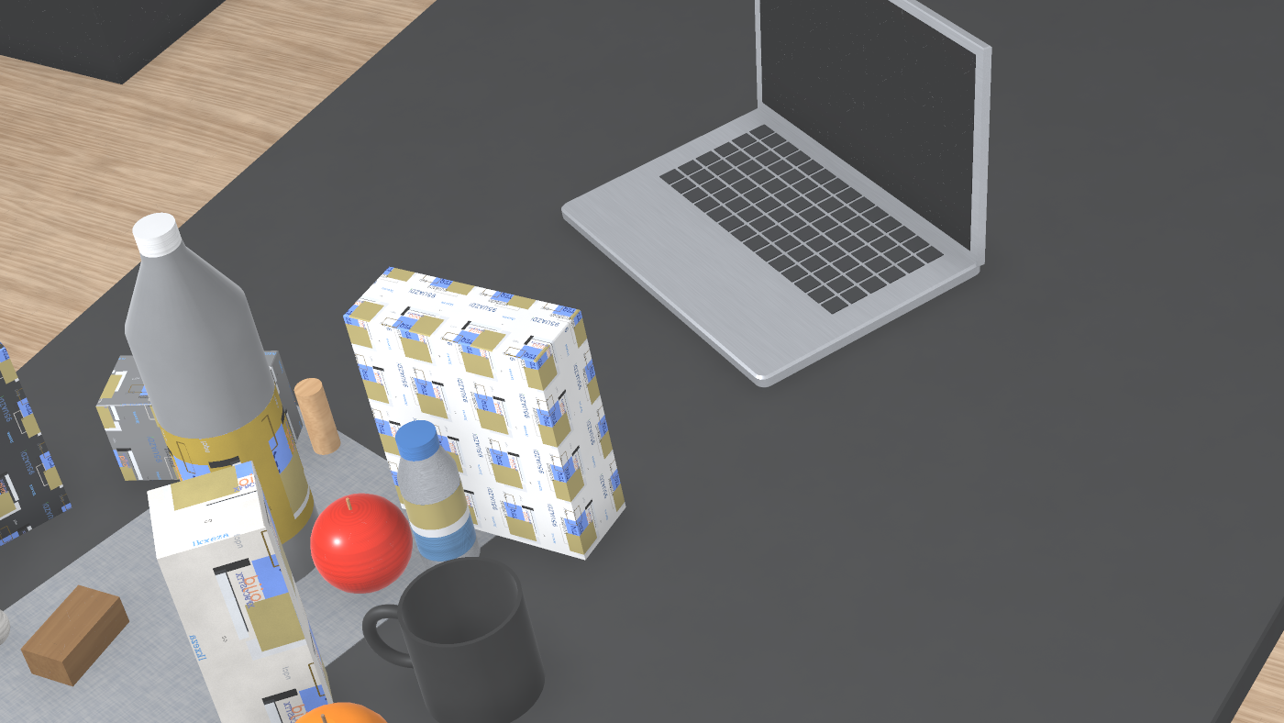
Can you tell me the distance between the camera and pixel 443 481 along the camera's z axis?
5.963ft

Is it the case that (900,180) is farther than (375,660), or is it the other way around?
(900,180)

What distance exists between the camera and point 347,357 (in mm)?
2096

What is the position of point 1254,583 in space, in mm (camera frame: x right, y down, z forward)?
(419, 152, 1728)

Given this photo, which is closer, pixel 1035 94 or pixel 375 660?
pixel 375 660

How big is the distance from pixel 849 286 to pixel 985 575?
0.343 m

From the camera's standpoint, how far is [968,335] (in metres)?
1.984

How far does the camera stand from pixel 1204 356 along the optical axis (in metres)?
1.918

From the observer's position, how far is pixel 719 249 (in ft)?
6.909

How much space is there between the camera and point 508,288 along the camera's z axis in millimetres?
2133

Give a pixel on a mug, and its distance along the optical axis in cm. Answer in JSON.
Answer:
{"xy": [460, 614], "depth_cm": 178.5}

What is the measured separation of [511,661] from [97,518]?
17.40 inches

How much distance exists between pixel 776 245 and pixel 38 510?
63.3cm

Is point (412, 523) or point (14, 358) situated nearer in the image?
point (412, 523)

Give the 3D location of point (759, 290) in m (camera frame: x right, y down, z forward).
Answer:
(0.096, -0.058, 2.053)

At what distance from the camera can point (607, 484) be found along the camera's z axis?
1.861m

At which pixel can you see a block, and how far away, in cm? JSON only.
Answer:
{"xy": [75, 635], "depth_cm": 184.6}

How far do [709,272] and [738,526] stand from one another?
298 millimetres

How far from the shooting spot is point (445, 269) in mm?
2169
